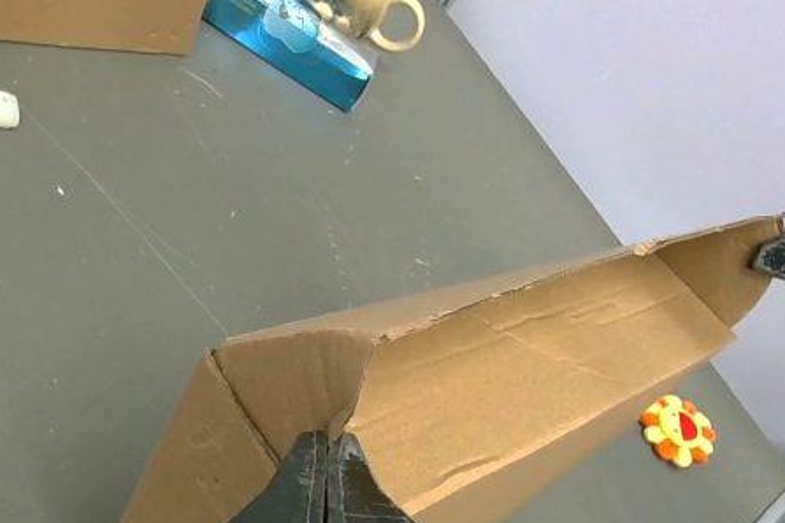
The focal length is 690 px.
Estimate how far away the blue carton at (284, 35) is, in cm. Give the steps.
Real size ~ 5.5 cm
Endpoints: (268, 60), (305, 4)
Size in pixels = sqrt((305 - 268)**2 + (60 - 4)**2) = 67 px
Distance from the camera = focal length * real size / size in pixels = 690 * 5.5 / 67 = 56.6 cm
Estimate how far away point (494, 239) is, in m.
0.621
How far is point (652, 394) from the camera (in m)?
0.270
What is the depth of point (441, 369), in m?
0.209
